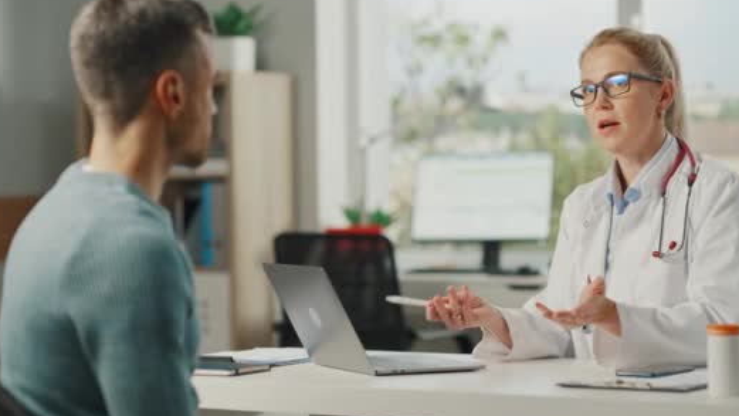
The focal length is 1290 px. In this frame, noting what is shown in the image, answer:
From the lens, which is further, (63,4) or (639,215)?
(63,4)

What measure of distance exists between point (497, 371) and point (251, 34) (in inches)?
117

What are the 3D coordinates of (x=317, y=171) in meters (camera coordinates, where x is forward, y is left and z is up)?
(5.04, 0.20, 0.14)

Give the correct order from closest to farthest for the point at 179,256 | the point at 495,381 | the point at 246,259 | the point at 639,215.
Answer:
1. the point at 179,256
2. the point at 495,381
3. the point at 639,215
4. the point at 246,259

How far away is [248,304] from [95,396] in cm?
340

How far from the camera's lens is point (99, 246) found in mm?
1404

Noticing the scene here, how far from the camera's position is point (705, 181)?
2.61m

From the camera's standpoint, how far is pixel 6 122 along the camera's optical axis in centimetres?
513

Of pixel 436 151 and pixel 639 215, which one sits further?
pixel 436 151

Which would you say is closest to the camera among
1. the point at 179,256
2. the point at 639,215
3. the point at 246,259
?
the point at 179,256

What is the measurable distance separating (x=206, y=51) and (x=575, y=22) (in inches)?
141

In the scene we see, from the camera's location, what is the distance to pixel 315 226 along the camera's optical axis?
5.05 m

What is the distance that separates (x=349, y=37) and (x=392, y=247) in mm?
1303

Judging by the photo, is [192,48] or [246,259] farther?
[246,259]

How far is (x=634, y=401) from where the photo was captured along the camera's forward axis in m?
1.98

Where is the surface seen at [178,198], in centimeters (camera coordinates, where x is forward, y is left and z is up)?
(506, 75, 4)

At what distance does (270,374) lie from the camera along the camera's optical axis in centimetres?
237

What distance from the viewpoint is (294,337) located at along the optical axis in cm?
444

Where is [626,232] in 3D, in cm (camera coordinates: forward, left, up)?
(270, -54, -5)

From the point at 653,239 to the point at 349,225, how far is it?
2459 millimetres

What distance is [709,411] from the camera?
1925mm

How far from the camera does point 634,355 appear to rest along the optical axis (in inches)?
91.8

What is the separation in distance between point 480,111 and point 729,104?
97cm
